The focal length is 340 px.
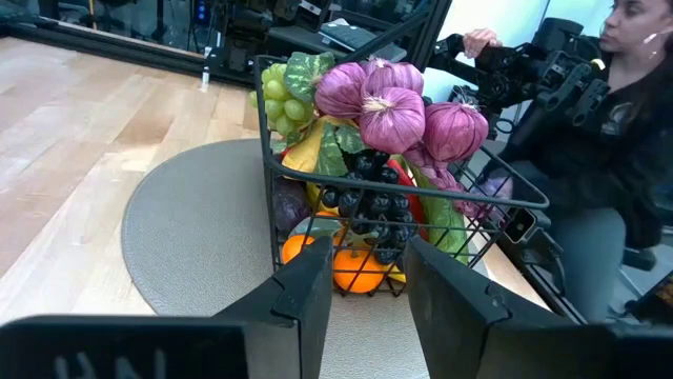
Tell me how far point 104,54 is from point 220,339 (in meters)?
0.714

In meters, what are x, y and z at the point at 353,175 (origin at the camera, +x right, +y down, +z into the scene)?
(0.013, -0.016, 0.303)

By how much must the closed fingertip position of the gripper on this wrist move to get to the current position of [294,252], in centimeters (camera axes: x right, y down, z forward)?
(-4.6, 2.9, 16.7)

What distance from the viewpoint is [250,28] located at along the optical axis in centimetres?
63.2

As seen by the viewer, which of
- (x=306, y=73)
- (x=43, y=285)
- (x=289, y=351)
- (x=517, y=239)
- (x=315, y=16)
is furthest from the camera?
(x=315, y=16)

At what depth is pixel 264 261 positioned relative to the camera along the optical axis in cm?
31.5

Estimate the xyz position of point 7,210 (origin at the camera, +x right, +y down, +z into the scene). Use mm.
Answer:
(-267, 14, 271)

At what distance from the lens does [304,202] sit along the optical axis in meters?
0.341

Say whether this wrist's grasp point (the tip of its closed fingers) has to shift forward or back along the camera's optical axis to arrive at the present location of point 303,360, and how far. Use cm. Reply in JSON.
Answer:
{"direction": "back", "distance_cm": 4.9}

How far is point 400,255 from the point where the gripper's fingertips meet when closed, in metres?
0.193

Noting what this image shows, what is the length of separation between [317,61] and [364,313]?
235 millimetres

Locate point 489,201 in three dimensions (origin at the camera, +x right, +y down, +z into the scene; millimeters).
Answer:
(112, 7, 254)

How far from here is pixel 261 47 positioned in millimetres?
655

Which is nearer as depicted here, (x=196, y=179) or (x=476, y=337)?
(x=476, y=337)

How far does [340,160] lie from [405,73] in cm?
9.1

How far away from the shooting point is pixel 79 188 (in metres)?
0.313

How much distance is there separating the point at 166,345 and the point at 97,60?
67.9cm

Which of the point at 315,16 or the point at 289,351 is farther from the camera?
the point at 315,16

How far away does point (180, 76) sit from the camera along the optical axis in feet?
1.974

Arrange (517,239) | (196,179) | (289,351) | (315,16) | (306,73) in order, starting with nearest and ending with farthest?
(289,351) < (306,73) < (196,179) < (517,239) < (315,16)

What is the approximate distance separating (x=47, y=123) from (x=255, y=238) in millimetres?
275

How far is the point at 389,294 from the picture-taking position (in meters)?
0.330

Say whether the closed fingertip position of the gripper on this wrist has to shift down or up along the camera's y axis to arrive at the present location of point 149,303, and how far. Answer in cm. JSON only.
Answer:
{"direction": "down", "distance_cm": 6.2}

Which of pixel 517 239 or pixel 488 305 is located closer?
pixel 488 305

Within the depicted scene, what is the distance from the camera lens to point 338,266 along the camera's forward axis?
29.2 centimetres

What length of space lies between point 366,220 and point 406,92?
0.101 meters

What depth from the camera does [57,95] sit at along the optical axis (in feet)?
1.403
